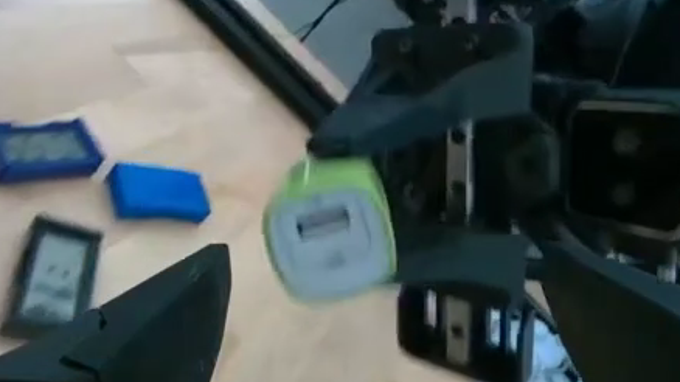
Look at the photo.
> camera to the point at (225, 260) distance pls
approx. 10.5 centimeters
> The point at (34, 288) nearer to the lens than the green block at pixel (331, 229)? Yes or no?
no
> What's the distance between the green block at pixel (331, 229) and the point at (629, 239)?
approx. 11.4 centimeters
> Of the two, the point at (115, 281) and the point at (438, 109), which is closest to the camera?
the point at (438, 109)
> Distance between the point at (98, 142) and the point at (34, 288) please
approx. 12.9 centimeters
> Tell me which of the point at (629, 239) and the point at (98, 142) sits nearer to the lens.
the point at (629, 239)
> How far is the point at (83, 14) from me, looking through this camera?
approx. 41.0 centimeters
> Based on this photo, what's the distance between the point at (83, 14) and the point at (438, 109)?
approx. 37.8 centimeters
